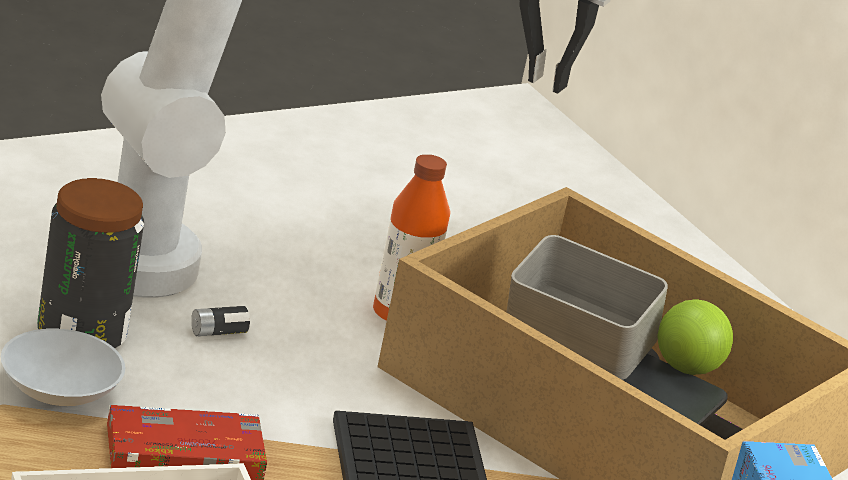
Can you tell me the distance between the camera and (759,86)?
9.416 ft

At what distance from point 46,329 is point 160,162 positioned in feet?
0.641

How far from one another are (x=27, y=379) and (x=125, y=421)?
0.388 feet

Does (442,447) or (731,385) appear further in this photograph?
(731,385)

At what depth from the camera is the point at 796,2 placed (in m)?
2.804

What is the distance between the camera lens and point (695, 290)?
2668mm

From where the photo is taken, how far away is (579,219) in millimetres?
2737

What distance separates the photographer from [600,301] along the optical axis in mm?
2639

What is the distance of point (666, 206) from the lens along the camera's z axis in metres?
3.019

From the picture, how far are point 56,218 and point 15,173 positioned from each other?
0.337 m

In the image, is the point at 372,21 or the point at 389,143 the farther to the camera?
the point at 372,21

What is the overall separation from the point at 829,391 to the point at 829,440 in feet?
0.233

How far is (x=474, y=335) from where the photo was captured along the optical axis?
253.1cm

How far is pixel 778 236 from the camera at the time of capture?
287.3 centimetres

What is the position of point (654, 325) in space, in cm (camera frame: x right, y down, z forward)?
(21.6, 8.0, 258.6)

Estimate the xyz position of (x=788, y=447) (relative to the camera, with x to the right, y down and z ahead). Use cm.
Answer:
(30.2, 17.2, 228.7)

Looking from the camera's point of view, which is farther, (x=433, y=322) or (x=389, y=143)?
(x=389, y=143)
